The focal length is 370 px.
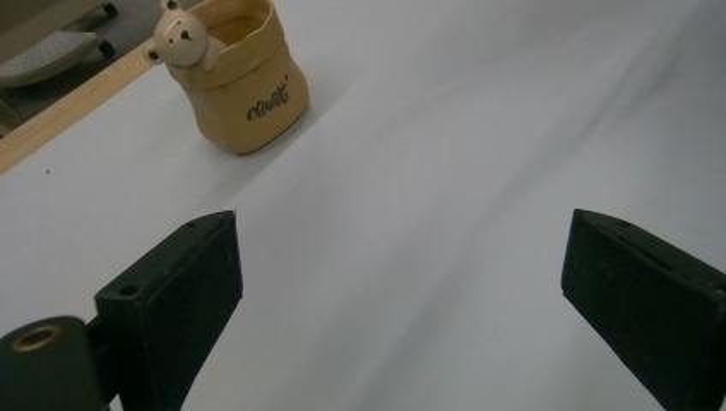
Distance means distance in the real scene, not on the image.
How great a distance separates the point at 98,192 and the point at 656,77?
403 mm

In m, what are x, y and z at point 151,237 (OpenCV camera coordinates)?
(-0.142, 0.021, 0.248)

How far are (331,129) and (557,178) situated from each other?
153 mm

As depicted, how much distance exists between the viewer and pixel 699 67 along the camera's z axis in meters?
0.241

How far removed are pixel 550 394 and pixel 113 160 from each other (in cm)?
33.4

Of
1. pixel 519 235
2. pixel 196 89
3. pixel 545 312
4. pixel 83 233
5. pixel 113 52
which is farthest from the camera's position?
pixel 113 52

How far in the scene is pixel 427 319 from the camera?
0.188 metres

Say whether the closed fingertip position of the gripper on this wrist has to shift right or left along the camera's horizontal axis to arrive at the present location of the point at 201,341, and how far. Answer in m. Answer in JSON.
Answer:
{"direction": "left", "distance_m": 0.043}

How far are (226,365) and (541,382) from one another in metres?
0.154

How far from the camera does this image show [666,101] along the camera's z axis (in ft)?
0.761

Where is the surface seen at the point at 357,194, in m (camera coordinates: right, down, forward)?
(-0.004, -0.007, 0.237)

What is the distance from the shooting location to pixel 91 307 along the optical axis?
0.746ft

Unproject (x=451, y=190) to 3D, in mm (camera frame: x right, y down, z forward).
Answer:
(53, -9, 226)

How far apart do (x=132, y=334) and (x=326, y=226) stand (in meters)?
0.169

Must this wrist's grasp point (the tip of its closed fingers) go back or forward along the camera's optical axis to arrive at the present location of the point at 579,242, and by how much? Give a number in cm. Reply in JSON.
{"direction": "back", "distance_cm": 2.3}

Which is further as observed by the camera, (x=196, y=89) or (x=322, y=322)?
(x=196, y=89)

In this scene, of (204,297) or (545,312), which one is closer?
(204,297)

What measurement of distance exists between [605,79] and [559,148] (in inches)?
2.74

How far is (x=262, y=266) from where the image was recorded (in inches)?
8.72

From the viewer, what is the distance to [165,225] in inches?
9.89

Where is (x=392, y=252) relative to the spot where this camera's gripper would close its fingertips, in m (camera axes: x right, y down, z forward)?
(0.007, 0.019, 0.097)

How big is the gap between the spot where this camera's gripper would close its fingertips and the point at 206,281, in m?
0.056

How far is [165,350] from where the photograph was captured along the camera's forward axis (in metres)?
0.064

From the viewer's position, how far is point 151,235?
24.9 cm

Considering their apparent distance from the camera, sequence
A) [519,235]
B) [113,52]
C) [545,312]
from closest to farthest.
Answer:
[545,312], [519,235], [113,52]

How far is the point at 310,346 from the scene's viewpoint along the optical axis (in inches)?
7.54

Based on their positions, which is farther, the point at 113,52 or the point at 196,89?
the point at 113,52
